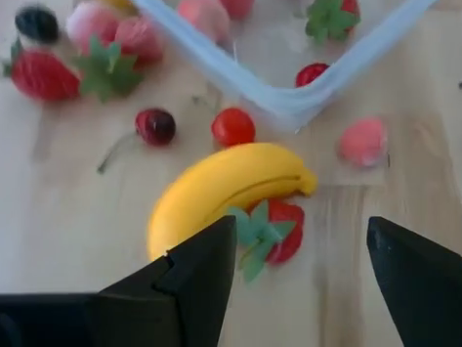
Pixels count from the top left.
### Give the along-axis distance from the fingertip plane to the strawberry seen at (273,233).
[a] 2 centimeters
[b] 3 centimeters
[b] 3 centimeters

### Robot, how far are your fingertips from the yellow banana seen at (229,191)?
[a] 6 centimeters
[b] 16 centimeters
[c] 4 centimeters
[d] 10 centimeters
[a] 6 centimeters

### Sideways move to line up with the strawberry seen at (273,233), please. No need to be exact.
1 centimeter to the left

### To aim the TCP right at the strawberry seen at (273,233), is that up or down in the image?
[a] up
[b] down
[b] down

